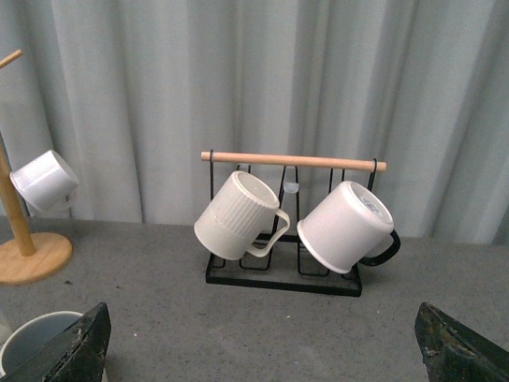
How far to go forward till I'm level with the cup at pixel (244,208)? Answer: Roughly 0.338 m.
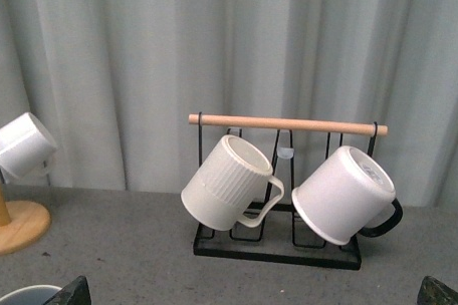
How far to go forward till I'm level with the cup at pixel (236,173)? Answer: Roughly 0.338 m.
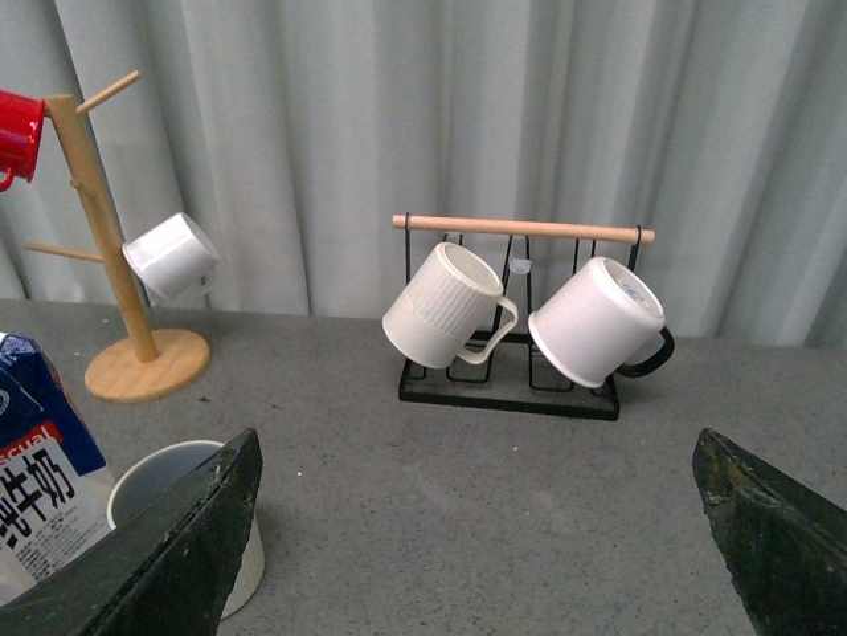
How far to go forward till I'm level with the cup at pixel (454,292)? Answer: Roughly 0.338 m.
